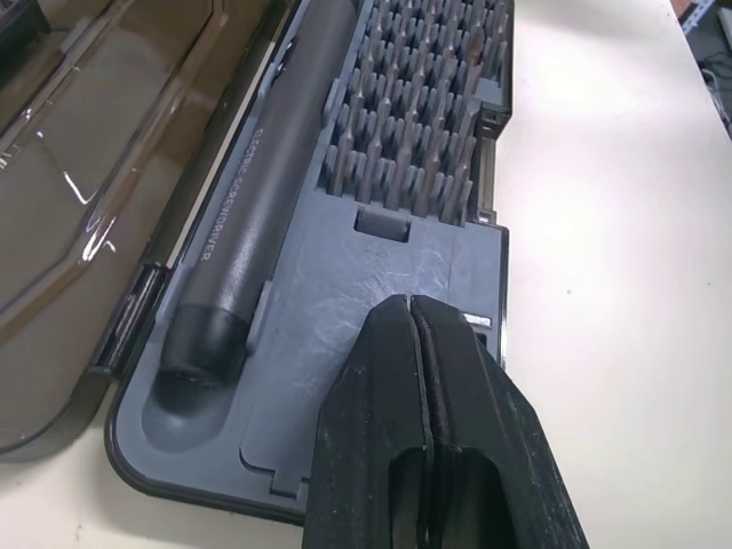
the slim black cylindrical driver handle @ 257,219 ↔ point 76,113 distance: 7.7 cm
lens-to-slim black cylindrical driver handle @ 257,219 distance: 10.5 cm
which nearer point 607,468 vs point 418,390: point 418,390
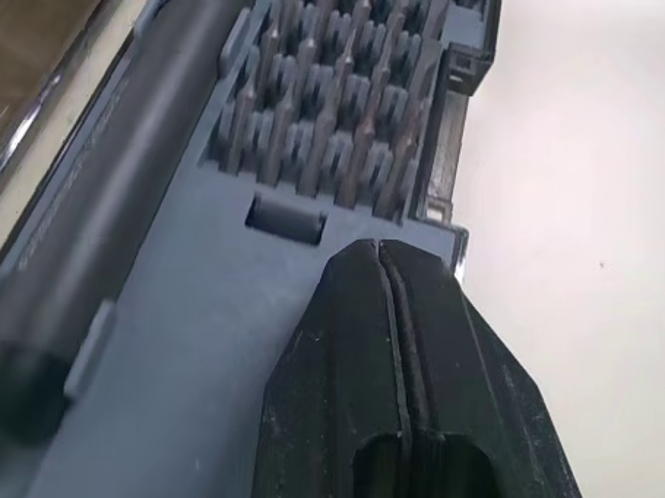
the driver handle @ 133,155 ↔ point 246,282 distance: 3.0 cm
lens-to-point 335,343 distance: 6.7 cm
which nearer point 100,194 vs point 506,212: point 100,194
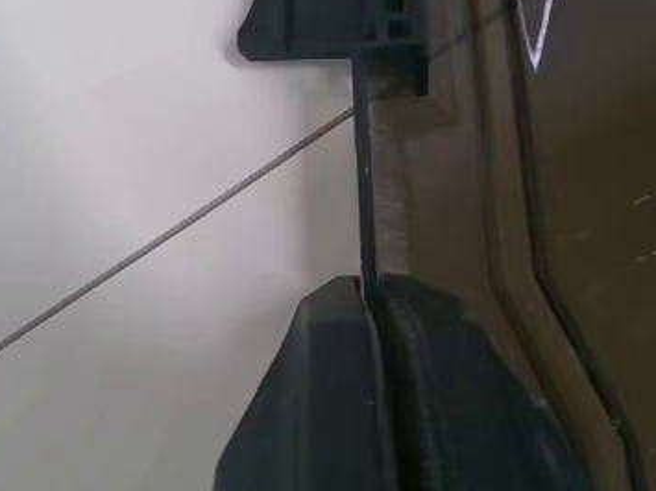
point 414,130 ↔ point 385,477 distance: 7.0 cm
lens-to-point 23,191 distance: 12.8 cm
which nearer point 337,96 vs point 385,477: point 385,477
